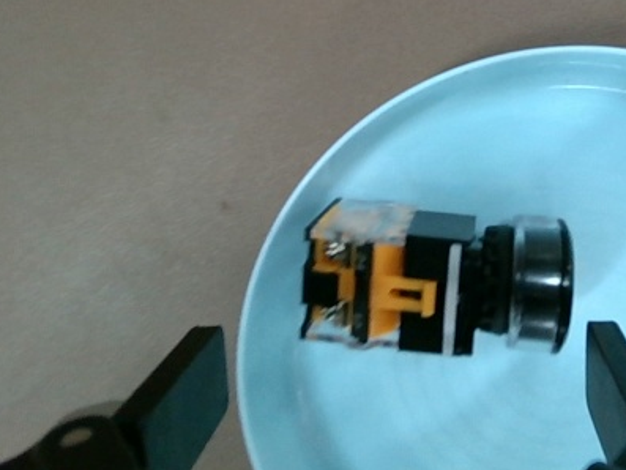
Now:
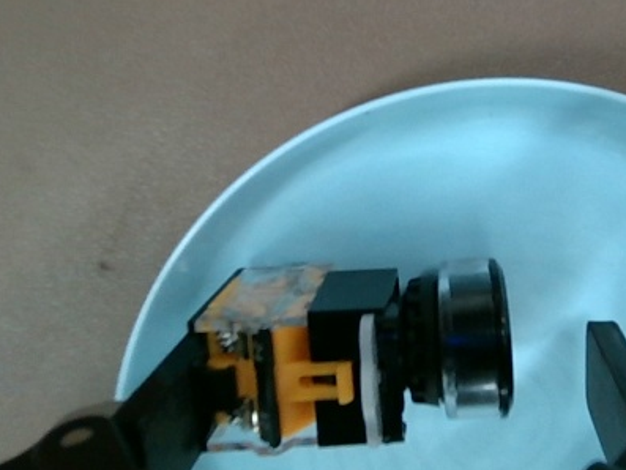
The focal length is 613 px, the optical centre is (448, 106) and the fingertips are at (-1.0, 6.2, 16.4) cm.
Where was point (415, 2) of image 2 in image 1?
out of view
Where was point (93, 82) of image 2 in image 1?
[222, 46]
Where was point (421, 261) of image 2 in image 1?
[498, 211]
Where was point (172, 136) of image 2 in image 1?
[288, 94]
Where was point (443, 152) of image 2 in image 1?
[522, 112]
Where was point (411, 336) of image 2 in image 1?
[487, 269]
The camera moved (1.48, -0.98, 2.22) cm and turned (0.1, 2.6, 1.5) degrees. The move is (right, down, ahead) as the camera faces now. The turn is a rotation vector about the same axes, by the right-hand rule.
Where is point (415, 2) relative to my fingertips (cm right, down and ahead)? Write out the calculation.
In image 1: out of view, so can't triangulate
Estimated depth ≈ 15.4 cm
Right of the camera = (x − centre x) × depth / focal length = (415 − 448) × 15.4 / 613 = -0.8 cm
Down from the camera = (y − centre y) × depth / focal length = (2 − 106) × 15.4 / 613 = -2.6 cm
From the fingertips = (right, down, depth) − fingertips = (-0.8, -2.6, 15.4) − (-1.0, 6.2, 16.4) = (0.2, -8.8, -1.0) cm
Between the fingers? no
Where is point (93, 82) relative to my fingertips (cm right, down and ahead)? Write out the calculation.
In image 1: (222, 46)
Lens distortion: small
Without the rotation = (222, 46) rotated by (-0.1, -2.6, -1.5) degrees = (188, 52)
Disparity in x = 188 − 93 = 95 px
Pixels from centre = 188 − 448 = -260 px
Depth = (focal length × move right − pixels from centre × move ahead) / disparity = (613 × 1.48 − (-260) × 2.22) / 95 = (907.24 − (-577.2)) / 95 = 1484.44 / 95 = 15.6 cm
Right of the camera = (x − centre x) × depth / focal length = (93 − 448) × 15.6 / 613 = -9.0 cm
Down from the camera = (y − centre y) × depth / focal length = (82 − 106) × 15.6 / 613 = -0.6 cm
From the fingertips = (right, down, depth) − fingertips = (-9.0, -0.6, 15.6) − (-1.0, 6.2, 16.4) = (-8.0, -6.8, -0.8) cm
Between the fingers? no
